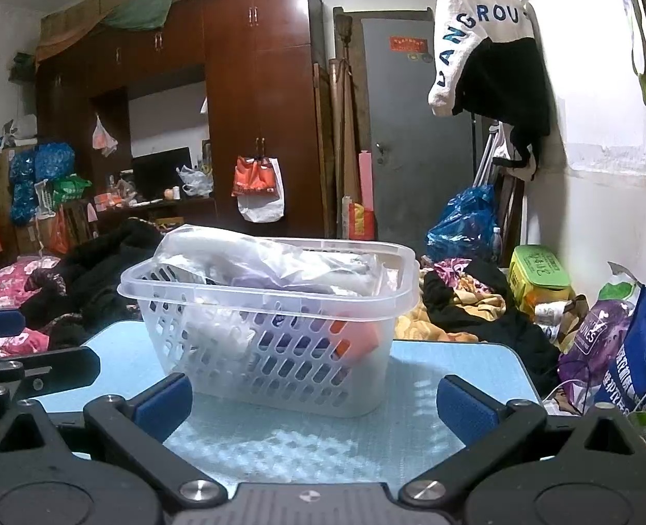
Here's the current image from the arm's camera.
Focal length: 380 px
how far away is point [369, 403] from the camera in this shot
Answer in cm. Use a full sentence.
Point [369, 403] sits 33.4cm from the camera.

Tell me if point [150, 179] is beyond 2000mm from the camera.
yep

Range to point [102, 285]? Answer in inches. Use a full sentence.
The z-distance from the camera to point [102, 285] is 46.4in.

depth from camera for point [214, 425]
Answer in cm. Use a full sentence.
From the viewpoint of this photo, point [214, 425] is 32.5cm away.

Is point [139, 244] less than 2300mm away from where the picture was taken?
yep

